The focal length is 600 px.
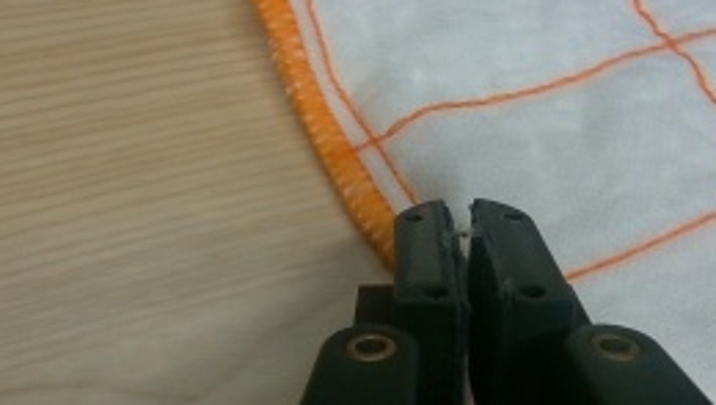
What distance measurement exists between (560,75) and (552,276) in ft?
0.257

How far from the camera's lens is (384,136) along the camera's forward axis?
5.13 inches

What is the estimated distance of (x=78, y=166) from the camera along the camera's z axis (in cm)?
12.4

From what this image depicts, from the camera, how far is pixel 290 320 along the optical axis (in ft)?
0.358

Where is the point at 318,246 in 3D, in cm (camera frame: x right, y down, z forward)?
(-0.8, 0.9, 11.7)

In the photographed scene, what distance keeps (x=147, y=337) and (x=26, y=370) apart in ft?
0.066

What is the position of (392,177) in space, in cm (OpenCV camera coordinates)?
(0.7, -0.5, 12.5)

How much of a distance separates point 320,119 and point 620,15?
0.276 ft

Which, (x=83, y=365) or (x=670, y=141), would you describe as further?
(x=670, y=141)

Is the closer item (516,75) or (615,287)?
(615,287)

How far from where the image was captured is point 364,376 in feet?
0.212

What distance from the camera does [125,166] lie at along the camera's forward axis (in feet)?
0.409

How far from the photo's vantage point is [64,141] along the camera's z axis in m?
0.127

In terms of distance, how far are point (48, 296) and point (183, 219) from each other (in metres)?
0.027

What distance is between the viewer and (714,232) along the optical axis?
121 millimetres

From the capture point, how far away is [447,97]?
0.448 ft

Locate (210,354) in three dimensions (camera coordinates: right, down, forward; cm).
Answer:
(-2.6, 2.7, 10.6)

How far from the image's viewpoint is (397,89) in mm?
137

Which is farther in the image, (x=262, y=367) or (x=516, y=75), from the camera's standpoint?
(x=516, y=75)

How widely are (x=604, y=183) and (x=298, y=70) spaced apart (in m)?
0.072
